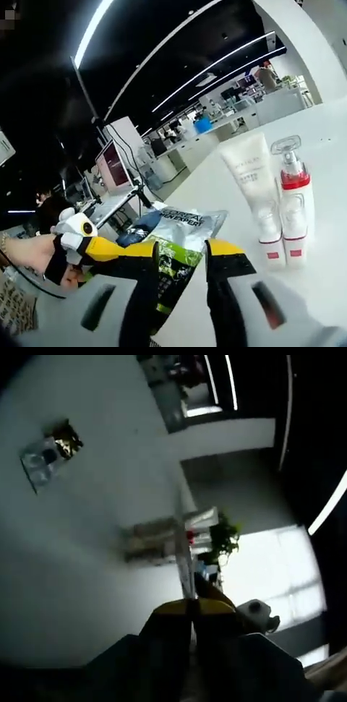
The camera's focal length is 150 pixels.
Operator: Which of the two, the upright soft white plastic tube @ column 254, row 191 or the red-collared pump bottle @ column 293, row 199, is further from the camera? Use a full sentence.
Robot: Between the upright soft white plastic tube @ column 254, row 191 and the red-collared pump bottle @ column 293, row 199, the one lying at greater depth is the upright soft white plastic tube.
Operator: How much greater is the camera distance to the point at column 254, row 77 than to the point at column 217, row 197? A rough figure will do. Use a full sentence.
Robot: From the camera, the point at column 254, row 77 is more distant than the point at column 217, row 197 by 2924 millimeters.
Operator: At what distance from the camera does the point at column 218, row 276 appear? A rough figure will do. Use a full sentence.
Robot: The point at column 218, row 276 lies at roughly 66 millimeters from the camera.
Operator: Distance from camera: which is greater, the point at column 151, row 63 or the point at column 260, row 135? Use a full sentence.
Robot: Looking at the point at column 151, row 63 and the point at column 260, row 135, the one further back is the point at column 151, row 63.
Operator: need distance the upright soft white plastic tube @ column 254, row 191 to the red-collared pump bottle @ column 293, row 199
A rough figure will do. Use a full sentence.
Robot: In the real scene, the upright soft white plastic tube @ column 254, row 191 and the red-collared pump bottle @ column 293, row 199 are separated by 56 millimeters, point to point.
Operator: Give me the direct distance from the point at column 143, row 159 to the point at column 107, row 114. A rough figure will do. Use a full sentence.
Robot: A string stretched from the point at column 143, row 159 to the point at column 107, row 114 would measure 1756 millimeters.
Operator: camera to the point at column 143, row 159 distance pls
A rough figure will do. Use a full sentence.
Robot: Along the camera's viewing axis, the point at column 143, row 159 is 4055 millimeters out.
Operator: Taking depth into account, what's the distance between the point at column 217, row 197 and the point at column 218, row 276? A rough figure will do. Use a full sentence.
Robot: The point at column 218, row 276 lies at a distance from the point at column 217, row 197 of about 411 millimeters.
